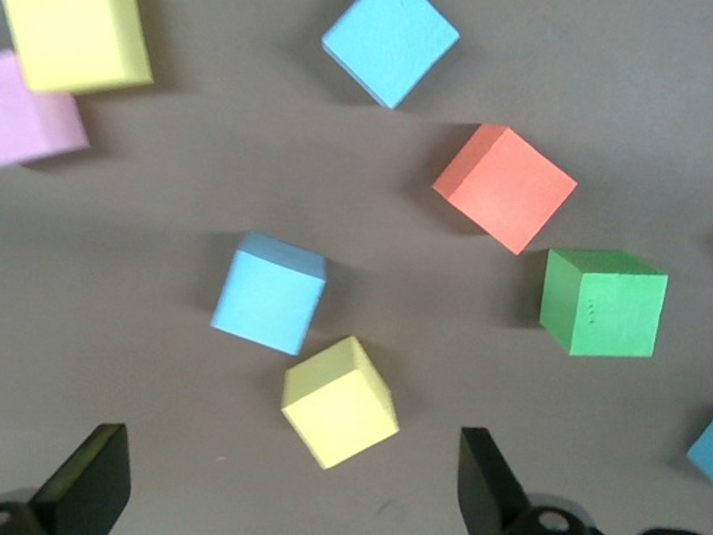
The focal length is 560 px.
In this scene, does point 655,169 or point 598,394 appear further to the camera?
point 598,394

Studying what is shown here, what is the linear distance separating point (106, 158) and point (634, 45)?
15.42 inches

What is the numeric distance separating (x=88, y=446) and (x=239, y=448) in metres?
0.372

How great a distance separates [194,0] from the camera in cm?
37.6

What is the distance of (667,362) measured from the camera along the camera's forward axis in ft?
1.577

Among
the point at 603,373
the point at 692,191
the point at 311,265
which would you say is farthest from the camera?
the point at 603,373

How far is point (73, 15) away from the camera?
320 millimetres

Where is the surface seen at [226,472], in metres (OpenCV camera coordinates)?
(-0.115, 0.179, 0.492)

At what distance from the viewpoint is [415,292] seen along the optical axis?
450mm

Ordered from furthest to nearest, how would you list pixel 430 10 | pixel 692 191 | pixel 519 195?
pixel 692 191
pixel 519 195
pixel 430 10

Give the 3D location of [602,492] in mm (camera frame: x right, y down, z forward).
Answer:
(219, 201, 517)

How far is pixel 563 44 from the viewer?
398mm

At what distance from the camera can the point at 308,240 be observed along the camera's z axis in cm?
43.2

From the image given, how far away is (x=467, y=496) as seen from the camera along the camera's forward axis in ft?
0.476

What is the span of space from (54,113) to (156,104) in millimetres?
69

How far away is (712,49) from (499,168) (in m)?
0.192

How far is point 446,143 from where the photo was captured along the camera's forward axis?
0.416 meters

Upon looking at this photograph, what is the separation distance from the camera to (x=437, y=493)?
0.510m

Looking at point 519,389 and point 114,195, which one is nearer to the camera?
point 114,195

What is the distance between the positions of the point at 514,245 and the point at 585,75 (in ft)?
0.457

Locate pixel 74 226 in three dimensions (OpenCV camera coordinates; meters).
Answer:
(-0.217, -0.032, 0.419)

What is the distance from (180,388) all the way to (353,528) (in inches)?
8.08
